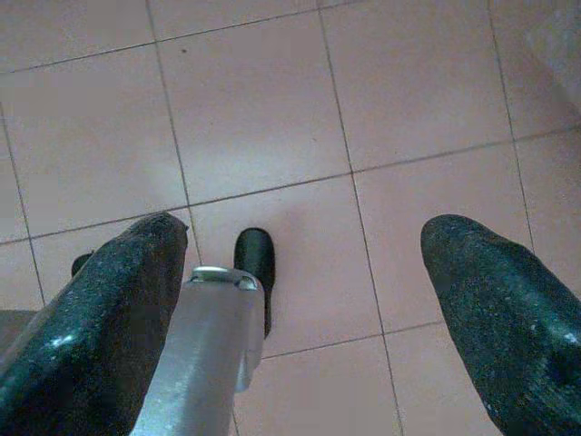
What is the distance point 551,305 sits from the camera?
0.059 meters

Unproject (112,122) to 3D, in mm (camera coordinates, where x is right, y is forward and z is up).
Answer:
(-315, 655, 161)

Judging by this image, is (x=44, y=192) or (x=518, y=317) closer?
(x=518, y=317)

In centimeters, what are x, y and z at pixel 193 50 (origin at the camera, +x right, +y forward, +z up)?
(-16.7, 65.1, 28.8)

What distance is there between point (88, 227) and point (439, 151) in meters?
0.648

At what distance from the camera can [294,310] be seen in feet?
2.177

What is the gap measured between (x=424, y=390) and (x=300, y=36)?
683mm

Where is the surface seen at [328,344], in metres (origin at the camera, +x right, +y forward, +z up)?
(0.074, 0.665, -0.242)

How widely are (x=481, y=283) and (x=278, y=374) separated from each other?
66.4 centimetres

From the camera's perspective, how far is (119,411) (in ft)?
0.211

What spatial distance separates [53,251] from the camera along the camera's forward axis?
65.9cm

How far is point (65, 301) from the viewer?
0.062 metres

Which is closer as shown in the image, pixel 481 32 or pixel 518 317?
pixel 518 317

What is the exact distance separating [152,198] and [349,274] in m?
0.379

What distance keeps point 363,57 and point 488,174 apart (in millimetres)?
309

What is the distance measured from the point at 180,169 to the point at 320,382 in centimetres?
46.5

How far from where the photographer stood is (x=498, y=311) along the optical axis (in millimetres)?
66

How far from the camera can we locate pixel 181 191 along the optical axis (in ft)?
2.151

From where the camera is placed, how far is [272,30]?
2.131ft

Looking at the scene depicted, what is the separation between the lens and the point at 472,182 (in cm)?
65.6

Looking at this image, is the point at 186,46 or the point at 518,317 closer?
the point at 518,317
